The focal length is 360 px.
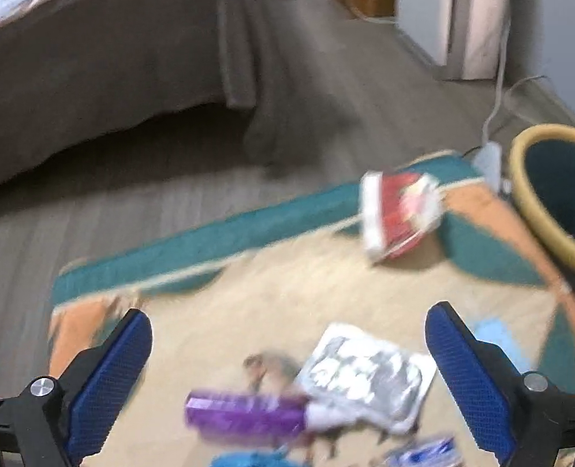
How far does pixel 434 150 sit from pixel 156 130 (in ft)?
2.44

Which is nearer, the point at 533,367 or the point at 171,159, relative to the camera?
the point at 533,367

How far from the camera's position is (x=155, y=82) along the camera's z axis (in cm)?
65.6

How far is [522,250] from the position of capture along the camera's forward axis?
11.78 inches

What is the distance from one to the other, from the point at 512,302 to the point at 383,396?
14.9 centimetres

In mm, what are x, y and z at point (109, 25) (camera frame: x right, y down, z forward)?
(-362, -412, 560)

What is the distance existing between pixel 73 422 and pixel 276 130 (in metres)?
0.78

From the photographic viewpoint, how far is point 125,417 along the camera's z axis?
257 millimetres

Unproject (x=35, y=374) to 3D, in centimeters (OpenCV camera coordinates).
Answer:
(-48.0, 27.9, 51.5)

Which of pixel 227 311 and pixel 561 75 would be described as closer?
pixel 227 311

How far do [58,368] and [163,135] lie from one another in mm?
760

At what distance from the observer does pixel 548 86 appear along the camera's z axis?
759 mm

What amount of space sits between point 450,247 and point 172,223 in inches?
21.79

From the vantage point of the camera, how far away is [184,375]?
28.1 centimetres

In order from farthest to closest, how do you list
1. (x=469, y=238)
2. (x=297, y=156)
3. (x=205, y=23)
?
(x=297, y=156), (x=205, y=23), (x=469, y=238)

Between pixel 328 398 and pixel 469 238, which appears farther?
pixel 469 238

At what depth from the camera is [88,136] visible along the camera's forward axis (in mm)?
737

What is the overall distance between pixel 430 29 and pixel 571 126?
0.51m

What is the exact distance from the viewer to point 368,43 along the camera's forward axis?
1.17 meters

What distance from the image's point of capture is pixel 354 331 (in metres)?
0.29

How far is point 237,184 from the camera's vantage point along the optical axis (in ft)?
2.48

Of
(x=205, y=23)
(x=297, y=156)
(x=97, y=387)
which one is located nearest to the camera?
(x=97, y=387)

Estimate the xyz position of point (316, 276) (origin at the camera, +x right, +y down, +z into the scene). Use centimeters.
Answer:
(2.6, 4.0, 32.6)
